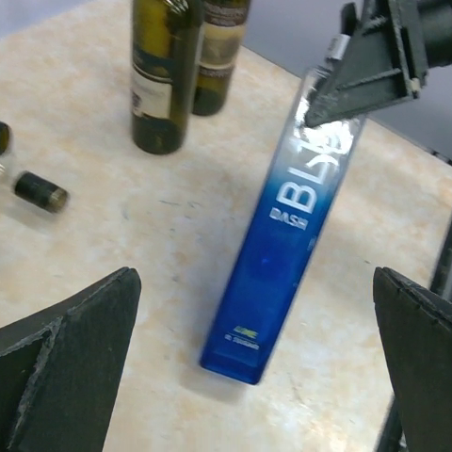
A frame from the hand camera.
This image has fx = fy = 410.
Q1. To open up the sideways distance to the black cap at column 38, row 190, should the arm shift left or right as seen by the wrist camera?
A1. right

Q2. If the photo is rotated 180 degrees, on which side of the black cap at column 38, row 190 does the bottle at column 166, row 19 appear, left or right?
A2. left

